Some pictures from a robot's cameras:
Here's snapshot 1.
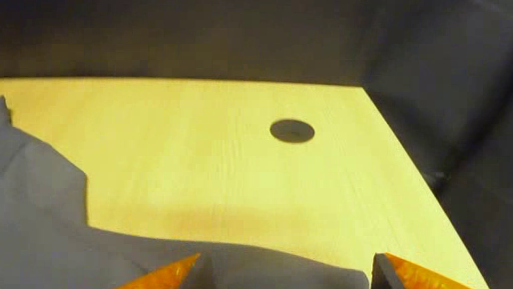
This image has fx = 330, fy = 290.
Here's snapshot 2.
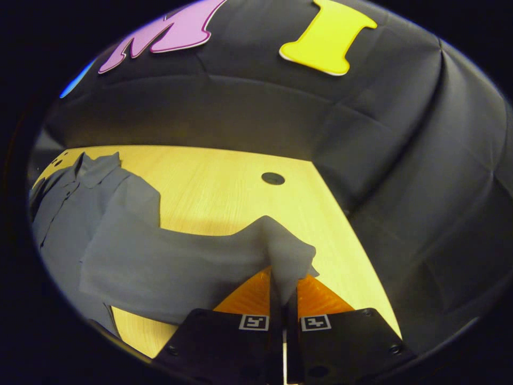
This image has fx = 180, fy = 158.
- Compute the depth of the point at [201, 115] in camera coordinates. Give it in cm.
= 36.9
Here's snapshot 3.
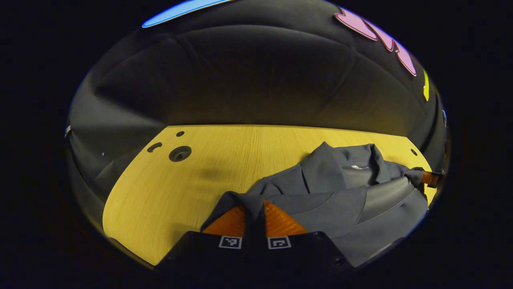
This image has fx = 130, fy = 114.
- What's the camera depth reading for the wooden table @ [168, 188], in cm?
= 16.4
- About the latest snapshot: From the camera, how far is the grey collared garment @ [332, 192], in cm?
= 15.1
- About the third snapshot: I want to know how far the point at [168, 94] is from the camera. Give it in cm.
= 21.9
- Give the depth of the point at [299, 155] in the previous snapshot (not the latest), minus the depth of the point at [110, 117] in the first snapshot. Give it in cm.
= 8.5
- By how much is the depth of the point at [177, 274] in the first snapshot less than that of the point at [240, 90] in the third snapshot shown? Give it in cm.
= 9.5
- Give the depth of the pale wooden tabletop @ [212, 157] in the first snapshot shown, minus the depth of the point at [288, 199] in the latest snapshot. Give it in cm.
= 18.4
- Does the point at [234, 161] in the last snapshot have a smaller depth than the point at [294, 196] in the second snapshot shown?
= Yes.
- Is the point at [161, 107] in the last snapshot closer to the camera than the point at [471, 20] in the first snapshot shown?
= Yes.
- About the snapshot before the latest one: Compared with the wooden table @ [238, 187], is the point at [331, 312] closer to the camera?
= Yes.
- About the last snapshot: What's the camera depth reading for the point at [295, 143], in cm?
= 25.8
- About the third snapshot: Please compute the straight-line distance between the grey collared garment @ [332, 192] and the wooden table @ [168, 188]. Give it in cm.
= 25.4
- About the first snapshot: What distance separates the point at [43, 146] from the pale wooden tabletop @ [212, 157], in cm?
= 19.9
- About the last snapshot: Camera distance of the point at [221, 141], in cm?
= 26.5
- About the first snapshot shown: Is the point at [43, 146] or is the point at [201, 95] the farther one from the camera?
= point at [201, 95]
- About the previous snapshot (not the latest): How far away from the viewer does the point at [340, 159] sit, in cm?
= 44.9
